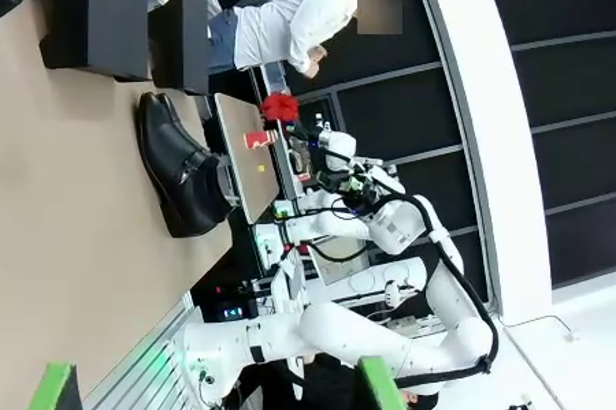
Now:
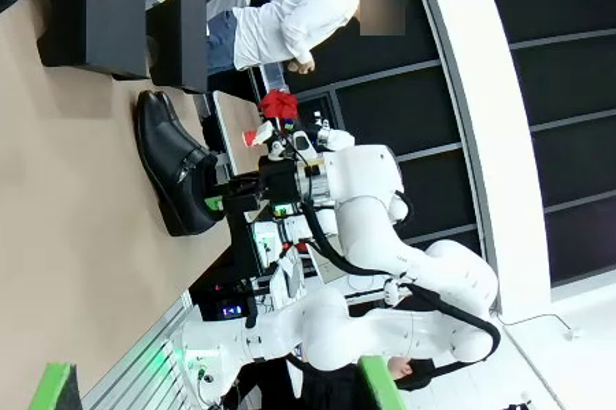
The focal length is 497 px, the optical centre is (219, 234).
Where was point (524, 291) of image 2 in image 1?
[526, 293]
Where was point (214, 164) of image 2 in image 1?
[215, 166]
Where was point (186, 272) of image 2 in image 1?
[187, 274]
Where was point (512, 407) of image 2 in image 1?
[513, 409]
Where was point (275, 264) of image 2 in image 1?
[276, 266]
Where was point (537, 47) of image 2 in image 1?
[539, 48]
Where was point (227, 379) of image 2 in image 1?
[228, 380]
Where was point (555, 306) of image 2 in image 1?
[556, 308]
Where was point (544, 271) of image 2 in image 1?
[545, 272]
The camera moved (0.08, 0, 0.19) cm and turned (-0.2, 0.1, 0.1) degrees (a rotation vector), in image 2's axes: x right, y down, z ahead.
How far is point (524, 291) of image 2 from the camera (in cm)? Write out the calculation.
Same point in image 1: (526, 293)
Lens distortion: too large to triangulate
Depth by eye ≈ 373.9 cm
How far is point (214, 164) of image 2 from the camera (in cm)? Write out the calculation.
Same point in image 1: (215, 166)
Lens distortion: small
Without the rotation = (215, 166) rotated by (0.2, -0.1, -0.1) degrees = (214, 164)
Parallax in x = 214 − 214 = 0 px, too small to triangulate
Depth by eye ≈ 91.1 cm
